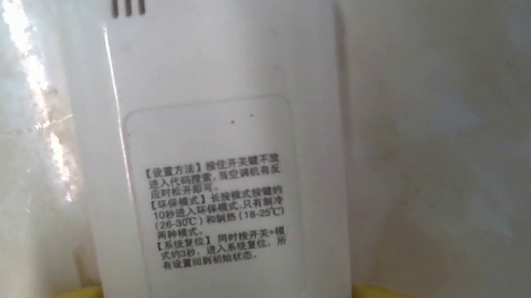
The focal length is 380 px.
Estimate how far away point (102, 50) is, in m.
0.068
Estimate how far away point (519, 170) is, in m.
0.095
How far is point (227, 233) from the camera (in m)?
0.074
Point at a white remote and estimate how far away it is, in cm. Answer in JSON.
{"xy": [221, 148], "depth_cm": 7.2}
